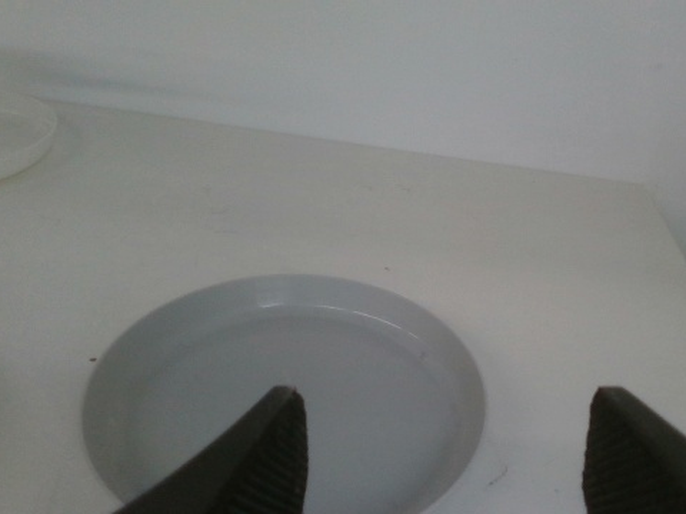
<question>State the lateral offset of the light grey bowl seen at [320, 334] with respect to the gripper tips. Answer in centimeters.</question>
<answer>Left: 6.4 centimeters.</answer>
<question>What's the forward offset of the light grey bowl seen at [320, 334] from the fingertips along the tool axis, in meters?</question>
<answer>0.234 meters.</answer>
